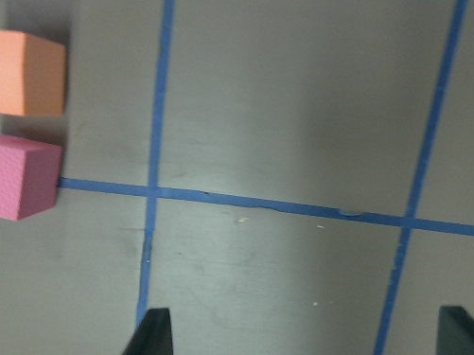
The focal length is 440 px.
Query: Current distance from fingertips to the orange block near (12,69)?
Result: 30.9 centimeters
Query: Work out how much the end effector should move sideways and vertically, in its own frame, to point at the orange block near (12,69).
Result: left 21.3 centimeters, up 10.6 centimeters
